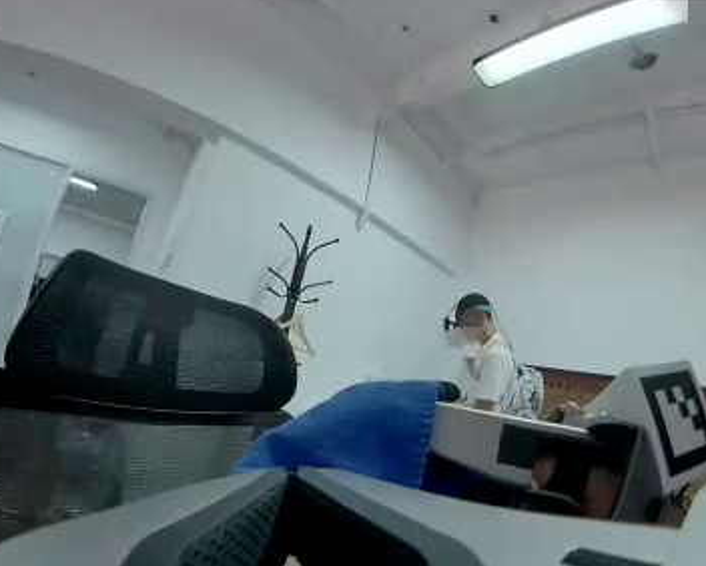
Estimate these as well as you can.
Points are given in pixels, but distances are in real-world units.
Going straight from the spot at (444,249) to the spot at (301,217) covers 1.45 m.
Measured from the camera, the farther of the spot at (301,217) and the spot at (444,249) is the spot at (444,249).
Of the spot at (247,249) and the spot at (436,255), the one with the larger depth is the spot at (436,255).
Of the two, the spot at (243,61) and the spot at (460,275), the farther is the spot at (460,275).
